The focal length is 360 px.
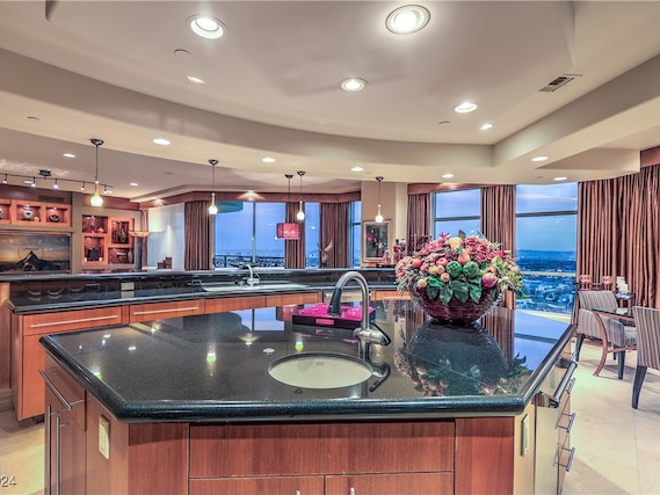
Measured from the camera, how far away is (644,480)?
2.27 m

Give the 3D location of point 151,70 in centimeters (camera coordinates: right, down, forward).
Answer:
(-126, -125, 250)

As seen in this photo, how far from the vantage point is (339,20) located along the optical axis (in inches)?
68.6

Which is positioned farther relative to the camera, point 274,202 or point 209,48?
point 274,202

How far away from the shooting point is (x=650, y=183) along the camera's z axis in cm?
511

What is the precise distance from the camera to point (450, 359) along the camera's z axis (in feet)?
4.58

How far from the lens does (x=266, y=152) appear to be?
12.2 feet

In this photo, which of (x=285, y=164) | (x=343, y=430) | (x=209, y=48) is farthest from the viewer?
(x=285, y=164)

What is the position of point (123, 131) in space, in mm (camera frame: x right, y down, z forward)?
(-1780, -998, 3034)

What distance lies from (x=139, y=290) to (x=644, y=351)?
4.86m

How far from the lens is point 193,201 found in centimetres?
840

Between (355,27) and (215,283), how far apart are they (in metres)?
3.56

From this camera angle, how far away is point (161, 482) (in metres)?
0.93

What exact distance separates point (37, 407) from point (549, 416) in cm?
337

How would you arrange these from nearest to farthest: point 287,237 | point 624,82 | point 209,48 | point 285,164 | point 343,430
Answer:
point 343,430 < point 209,48 < point 624,82 < point 285,164 < point 287,237

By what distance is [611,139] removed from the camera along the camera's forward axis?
334cm

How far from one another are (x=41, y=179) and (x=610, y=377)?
32.4 ft

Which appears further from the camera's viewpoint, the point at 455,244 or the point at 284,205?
the point at 284,205

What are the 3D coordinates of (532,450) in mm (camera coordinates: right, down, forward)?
(693, 695, 1243)

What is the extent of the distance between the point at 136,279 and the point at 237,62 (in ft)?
8.82

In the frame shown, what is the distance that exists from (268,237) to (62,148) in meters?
4.57

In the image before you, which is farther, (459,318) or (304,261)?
(304,261)

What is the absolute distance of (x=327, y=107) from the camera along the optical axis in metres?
2.92
